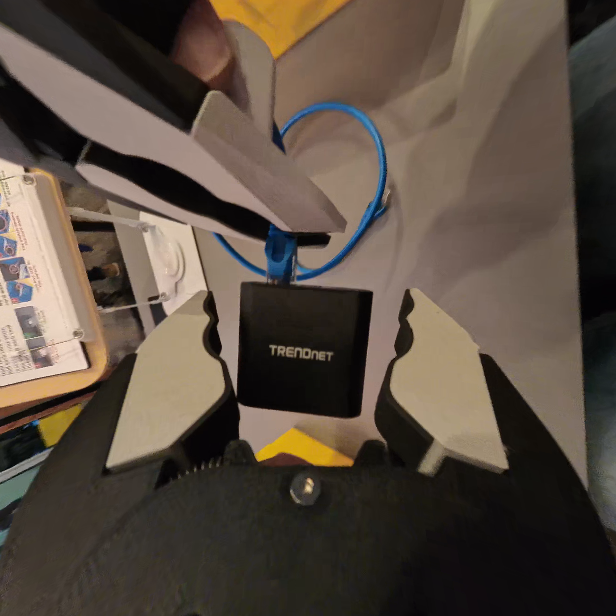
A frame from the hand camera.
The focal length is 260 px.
### distance camera the wooden board at (96, 346)
(A) 7 inches
(B) 14 inches
(B) 14 inches

### what depth is the yellow bin at (286, 20) at
(A) 9 inches
(B) 18 inches
(C) 5 inches
(D) 34 inches
(A) 9 inches

### i need the depth for point (498, 185)
(A) 4 inches
(B) 2 inches
(C) 8 inches
(C) 8 inches

### So how far away from us is the grey table at (466, 200) in this picture?
(A) 1 inch
(B) 8 inches
(C) 4 inches
(D) 2 inches
(B) 8 inches

### From this vantage point, how far off is the blue ethernet plug at (279, 256)?
(A) 2 inches
(B) 9 inches
(C) 4 inches
(D) 18 inches
(C) 4 inches

### hey which is further back, point (487, 295) or the small black switch at (303, 350)
(A) the small black switch at (303, 350)
(B) point (487, 295)
(B) point (487, 295)

### What's the distance to point (131, 386) from the camera position?
(A) 5 inches
(B) 3 inches
(C) 2 inches
(D) 8 inches
(B) 3 inches

### How far away from the viewer does point (186, 1) sit?
(A) 1 inch
(B) 6 inches
(C) 11 inches
(D) 3 inches
(D) 3 inches

